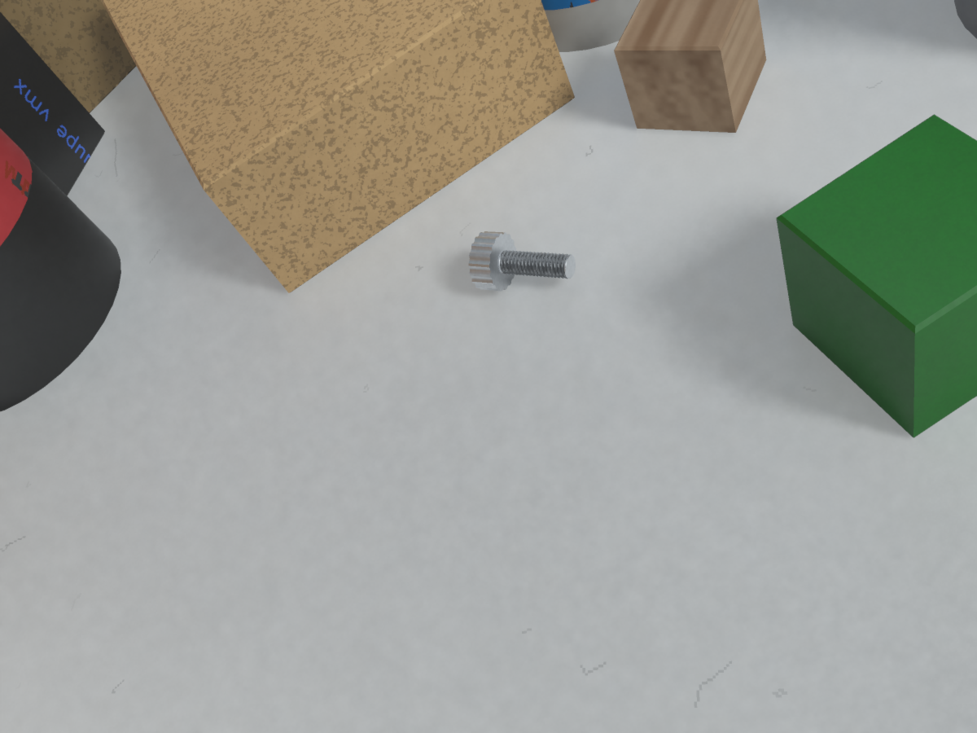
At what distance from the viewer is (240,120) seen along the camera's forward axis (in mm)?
239

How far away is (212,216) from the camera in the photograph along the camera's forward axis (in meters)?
0.296

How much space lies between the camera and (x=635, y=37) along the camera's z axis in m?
0.228

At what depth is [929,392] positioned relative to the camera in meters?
0.166

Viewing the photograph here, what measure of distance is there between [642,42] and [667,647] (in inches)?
5.58

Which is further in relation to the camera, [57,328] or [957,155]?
[57,328]

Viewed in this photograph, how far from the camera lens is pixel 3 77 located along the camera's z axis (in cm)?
30.9

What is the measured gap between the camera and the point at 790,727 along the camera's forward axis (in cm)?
15.6

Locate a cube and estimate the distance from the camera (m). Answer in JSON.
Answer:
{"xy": [894, 273], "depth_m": 0.156}

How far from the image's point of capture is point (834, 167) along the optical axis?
8.63 inches

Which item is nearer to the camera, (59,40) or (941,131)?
(941,131)

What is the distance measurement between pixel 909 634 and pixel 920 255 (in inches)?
2.52

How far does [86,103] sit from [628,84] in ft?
0.750

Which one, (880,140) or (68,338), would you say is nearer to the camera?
(880,140)

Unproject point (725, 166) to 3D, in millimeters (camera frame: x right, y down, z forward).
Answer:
(59, -50, 231)

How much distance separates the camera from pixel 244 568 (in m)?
0.213

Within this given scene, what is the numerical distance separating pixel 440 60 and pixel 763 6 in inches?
3.72

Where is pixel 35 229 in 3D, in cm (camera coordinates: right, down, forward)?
(-12.7, -3.9, 26.2)
